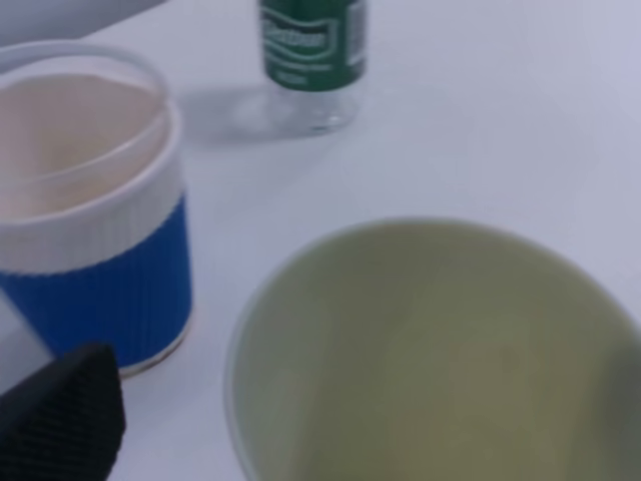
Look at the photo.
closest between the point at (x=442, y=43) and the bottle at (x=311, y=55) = the bottle at (x=311, y=55)
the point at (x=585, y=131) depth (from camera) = 39.0 centimeters
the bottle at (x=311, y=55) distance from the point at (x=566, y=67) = 19.3 centimeters
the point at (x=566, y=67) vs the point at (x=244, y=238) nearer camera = the point at (x=244, y=238)
